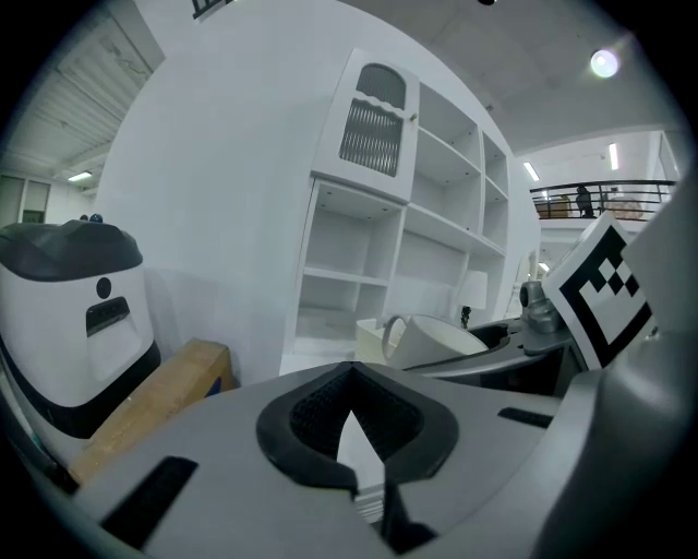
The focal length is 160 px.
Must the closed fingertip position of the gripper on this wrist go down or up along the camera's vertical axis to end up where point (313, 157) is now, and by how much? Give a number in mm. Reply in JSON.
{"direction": "up", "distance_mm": 376}

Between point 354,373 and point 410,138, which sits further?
point 410,138

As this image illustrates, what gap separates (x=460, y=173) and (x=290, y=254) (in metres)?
0.866

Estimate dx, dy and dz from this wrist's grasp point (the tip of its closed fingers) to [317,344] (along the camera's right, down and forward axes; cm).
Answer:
(-11.1, 15.3, 41.4)

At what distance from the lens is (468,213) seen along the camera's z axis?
24.79 inches

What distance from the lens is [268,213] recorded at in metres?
0.590

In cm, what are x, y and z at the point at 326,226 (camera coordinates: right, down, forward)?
(-9.0, -22.6, 64.1)

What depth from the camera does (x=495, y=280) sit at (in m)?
0.722

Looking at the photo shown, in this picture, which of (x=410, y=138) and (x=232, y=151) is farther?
(x=232, y=151)

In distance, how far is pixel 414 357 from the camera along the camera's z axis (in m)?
0.126

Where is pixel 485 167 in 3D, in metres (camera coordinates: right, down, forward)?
(0.857, -0.720, 0.728)

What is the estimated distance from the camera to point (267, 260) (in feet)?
2.029

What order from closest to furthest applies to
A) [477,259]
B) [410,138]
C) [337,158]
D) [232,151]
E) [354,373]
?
[354,373], [337,158], [410,138], [232,151], [477,259]

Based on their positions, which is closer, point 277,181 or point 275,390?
point 275,390

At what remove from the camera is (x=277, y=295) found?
64.9cm

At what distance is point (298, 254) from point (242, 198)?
1.386ft

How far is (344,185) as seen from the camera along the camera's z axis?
0.409 meters

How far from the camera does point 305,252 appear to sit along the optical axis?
415mm

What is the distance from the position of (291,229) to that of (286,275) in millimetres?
187

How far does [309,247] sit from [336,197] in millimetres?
237

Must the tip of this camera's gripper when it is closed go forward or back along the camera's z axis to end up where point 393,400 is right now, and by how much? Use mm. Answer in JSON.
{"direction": "back", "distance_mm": 43}

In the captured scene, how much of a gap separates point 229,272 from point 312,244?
361mm

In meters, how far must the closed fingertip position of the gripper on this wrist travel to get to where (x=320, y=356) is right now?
0.401

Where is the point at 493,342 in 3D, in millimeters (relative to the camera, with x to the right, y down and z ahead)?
(149, 62, 132)

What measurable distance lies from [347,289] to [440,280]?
555 mm

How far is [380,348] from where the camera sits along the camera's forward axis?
0.348 meters

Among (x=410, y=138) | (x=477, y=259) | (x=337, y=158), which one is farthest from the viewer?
(x=477, y=259)
